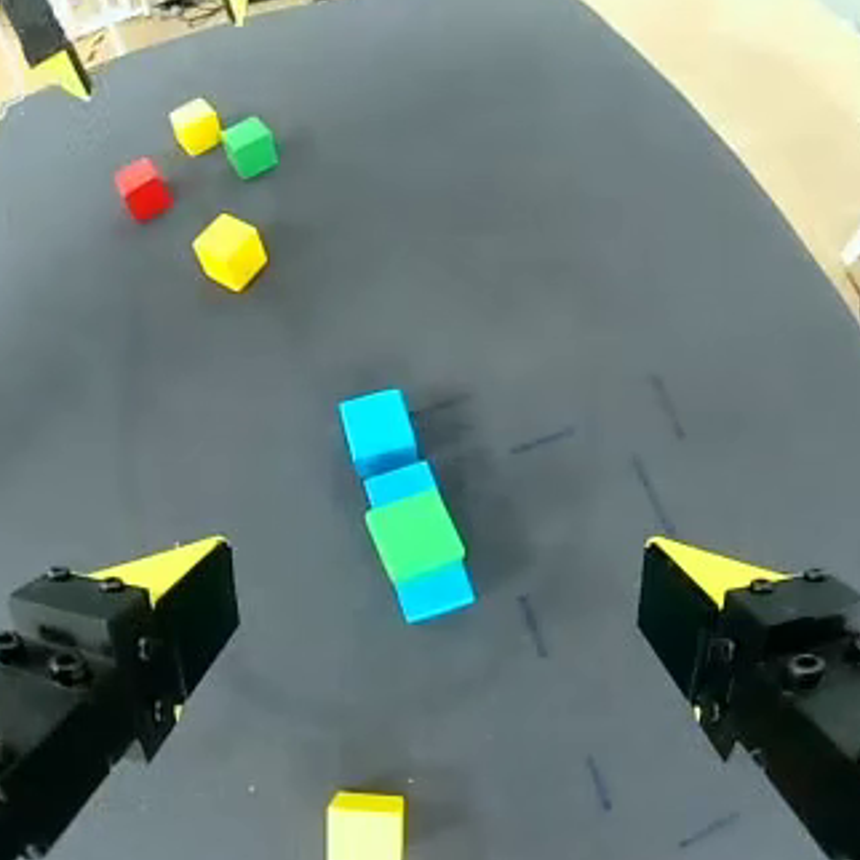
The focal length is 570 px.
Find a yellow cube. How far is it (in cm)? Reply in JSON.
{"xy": [231, 249], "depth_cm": 30.9}
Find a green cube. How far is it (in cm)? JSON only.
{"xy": [415, 535], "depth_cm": 20.4}
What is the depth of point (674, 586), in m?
0.091
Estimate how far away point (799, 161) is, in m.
1.592
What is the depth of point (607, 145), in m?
0.408
